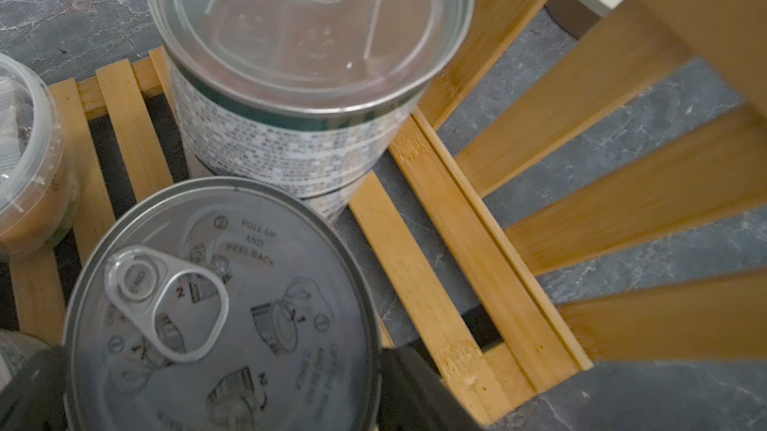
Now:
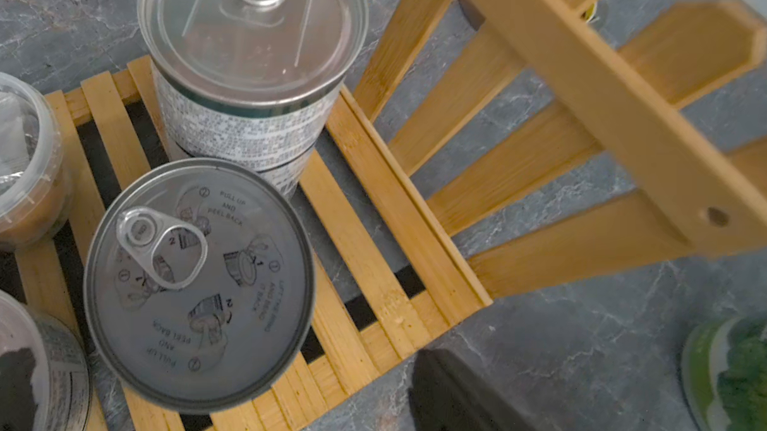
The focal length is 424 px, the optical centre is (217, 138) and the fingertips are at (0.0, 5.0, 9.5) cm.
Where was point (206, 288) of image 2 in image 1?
[230, 358]
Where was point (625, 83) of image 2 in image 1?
out of view
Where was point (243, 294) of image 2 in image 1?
[281, 365]
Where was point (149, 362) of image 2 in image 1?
out of view
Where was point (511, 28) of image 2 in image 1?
[673, 5]
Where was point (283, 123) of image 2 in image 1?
[345, 139]
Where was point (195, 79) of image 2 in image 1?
[222, 73]
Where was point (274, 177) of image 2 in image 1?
[321, 204]
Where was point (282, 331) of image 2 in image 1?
[338, 419]
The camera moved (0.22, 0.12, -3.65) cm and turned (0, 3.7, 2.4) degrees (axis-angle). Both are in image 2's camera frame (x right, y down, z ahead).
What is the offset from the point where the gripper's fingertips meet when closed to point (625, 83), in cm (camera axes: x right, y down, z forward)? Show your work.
Same point in image 1: out of view, so can't triangulate
Depth by eye: about 12.3 cm
Right of the camera = (x - centre x) * depth / focal length = (625 - 217) * 12.3 / 424 = 11.8 cm
Down from the camera = (y - centre y) * depth / focal length = (83 - 138) * 12.3 / 424 = -1.6 cm
From the fingertips = (right, down, depth) - fingertips = (11.8, -1.6, 12.3) - (0.0, 5.0, 9.5) = (11.8, -6.6, 2.8) cm
Between the fingers? no
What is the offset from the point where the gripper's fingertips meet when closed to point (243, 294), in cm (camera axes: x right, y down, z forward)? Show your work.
Same point in image 1: (281, 365)
Lens distortion: small
Corrected for the turn = (281, 365) rotated by (0, -3.7, -2.4) degrees = (263, 361)
Shift in y = 361 - 294 = 67 px
Pixels from centre = 361 - 138 = 223 px
Depth = (focal length * move down - pixels from centre * move ahead) / shift = (424 * 0.12 - 223 * (-3.65)) / 67 = (50.88 - (-813.95)) / 67 = 864.83 / 67 = 12.9 cm
Right of the camera: about 0.8 cm
Down from the camera: about 4.4 cm
From the fingertips = (right, down, depth) - fingertips = (0.8, 4.4, 12.9) - (0.0, 5.0, 9.5) = (0.8, -0.6, 3.4) cm
Between the fingers? no
